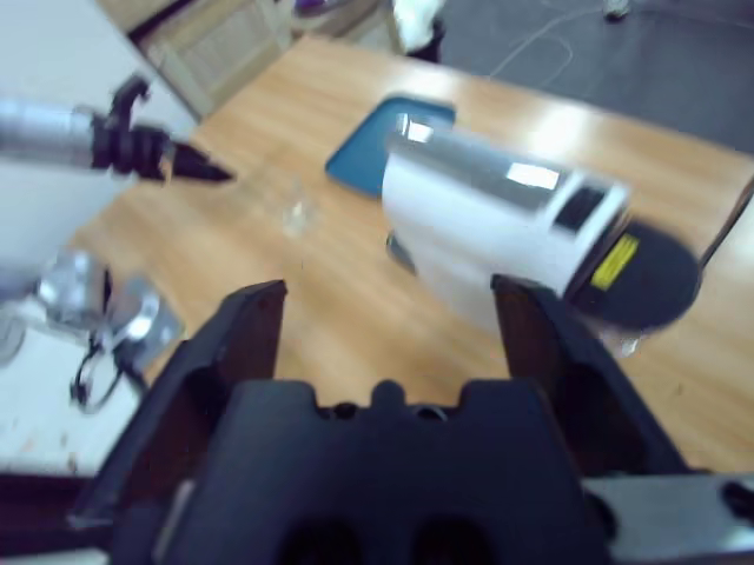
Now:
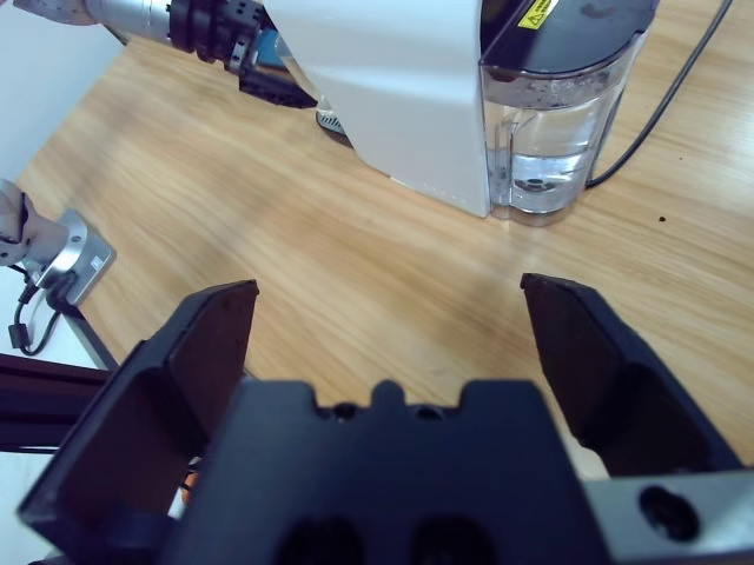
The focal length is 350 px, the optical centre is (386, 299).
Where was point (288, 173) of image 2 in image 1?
[354, 286]
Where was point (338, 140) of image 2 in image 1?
[402, 265]
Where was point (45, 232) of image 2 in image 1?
[123, 303]
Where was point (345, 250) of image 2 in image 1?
[403, 369]
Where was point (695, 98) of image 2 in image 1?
[707, 293]
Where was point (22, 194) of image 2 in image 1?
[106, 272]
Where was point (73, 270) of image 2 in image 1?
[144, 339]
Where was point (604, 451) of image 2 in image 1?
on the gripper
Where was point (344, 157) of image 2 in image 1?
[406, 282]
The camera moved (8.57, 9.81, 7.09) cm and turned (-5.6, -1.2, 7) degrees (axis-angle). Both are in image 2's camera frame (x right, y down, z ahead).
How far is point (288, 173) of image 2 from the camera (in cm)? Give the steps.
In image 1: (354, 286)
Lens distortion: small
Corrected for the turn = (354, 286) rotated by (5.6, 1.2, -7) degrees = (358, 255)
Parallax in y = 255 − 173 = 82 px
Pixels from centre = 255 − 299 = -44 px
Depth = (focal length × move down − pixels from centre × move ahead) ÷ parallax = (350 × 9.81 − (-44) × 7.09) ÷ 82 = (3433.5 − (-311.96)) ÷ 82 = 3745.46 ÷ 82 = 45.7 cm
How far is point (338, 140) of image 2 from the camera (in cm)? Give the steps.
In image 1: (402, 265)
Lens distortion: small
Corrected for the turn = (402, 265) rotated by (5.6, 1.2, -7) degrees = (403, 228)
Parallax in y = 228 − 140 = 88 px
Pixels from centre = 228 − 299 = -71 px
Depth = (focal length × move down − pixels from centre × move ahead) ÷ parallax = (350 × 9.81 − (-71) × 7.09) ÷ 88 = (3433.5 − (-503.39)) ÷ 88 = 3936.89 ÷ 88 = 44.7 cm
